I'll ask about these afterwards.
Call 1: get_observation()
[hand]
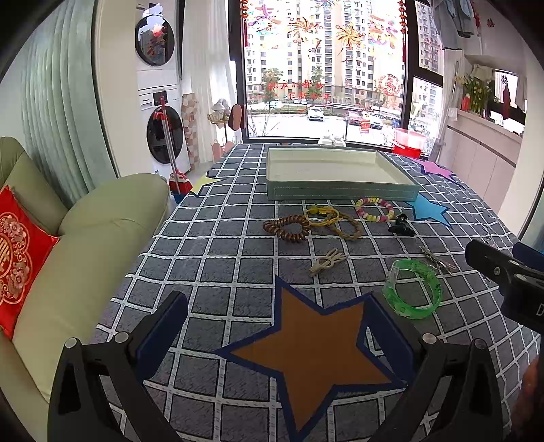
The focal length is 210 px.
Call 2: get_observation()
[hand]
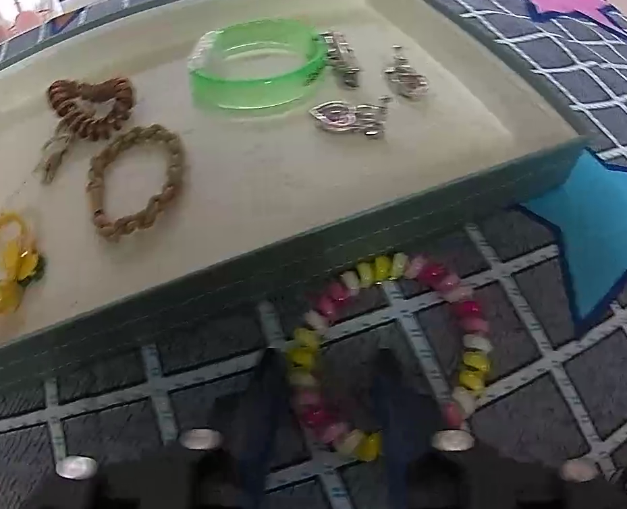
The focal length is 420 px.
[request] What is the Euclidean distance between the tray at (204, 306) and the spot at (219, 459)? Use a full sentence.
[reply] The spot at (219, 459) lies at a distance from the tray at (204, 306) of about 60 mm.
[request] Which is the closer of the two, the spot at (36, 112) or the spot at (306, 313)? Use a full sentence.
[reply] From the camera's viewpoint, the closer of the spot at (36, 112) and the spot at (306, 313) is the spot at (306, 313).
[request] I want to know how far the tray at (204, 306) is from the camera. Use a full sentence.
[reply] In camera coordinates, the tray at (204, 306) has a depth of 127 mm.
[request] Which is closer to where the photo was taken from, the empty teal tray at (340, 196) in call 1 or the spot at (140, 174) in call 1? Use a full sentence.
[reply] The nearer to the camera, of the empty teal tray at (340, 196) in call 1 and the spot at (140, 174) in call 1, is the empty teal tray at (340, 196) in call 1.
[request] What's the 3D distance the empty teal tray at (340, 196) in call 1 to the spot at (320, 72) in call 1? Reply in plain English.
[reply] Straight-line distance, the empty teal tray at (340, 196) in call 1 to the spot at (320, 72) in call 1: 2039 mm.
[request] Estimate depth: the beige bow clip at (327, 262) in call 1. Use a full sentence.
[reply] In camera coordinates, the beige bow clip at (327, 262) in call 1 has a depth of 230 mm.
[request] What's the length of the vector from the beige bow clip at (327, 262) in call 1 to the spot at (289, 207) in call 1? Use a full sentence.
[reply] The spot at (289, 207) in call 1 lies at a distance from the beige bow clip at (327, 262) in call 1 of about 124 mm.
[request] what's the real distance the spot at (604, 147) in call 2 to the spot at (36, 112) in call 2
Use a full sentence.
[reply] The straight-line distance between the spot at (604, 147) in call 2 and the spot at (36, 112) in call 2 is 344 mm.
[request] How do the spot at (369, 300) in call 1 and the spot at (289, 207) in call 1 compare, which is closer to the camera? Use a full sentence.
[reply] Of the spot at (369, 300) in call 1 and the spot at (289, 207) in call 1, the camera is closer to the spot at (369, 300) in call 1.
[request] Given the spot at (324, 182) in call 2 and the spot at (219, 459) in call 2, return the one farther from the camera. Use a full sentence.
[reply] When the spot at (324, 182) in call 2 and the spot at (219, 459) in call 2 are compared by camera distance, the farther is the spot at (324, 182) in call 2.
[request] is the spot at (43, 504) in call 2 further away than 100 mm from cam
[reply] No.
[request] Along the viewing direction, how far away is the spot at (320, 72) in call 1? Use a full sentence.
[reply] The camera is separated from the spot at (320, 72) in call 1 by 1621 mm.
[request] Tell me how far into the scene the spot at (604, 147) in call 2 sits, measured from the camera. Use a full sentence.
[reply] The spot at (604, 147) in call 2 sits 191 mm from the camera.
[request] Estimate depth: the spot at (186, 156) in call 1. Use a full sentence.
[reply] The camera is separated from the spot at (186, 156) in call 1 by 1792 mm.
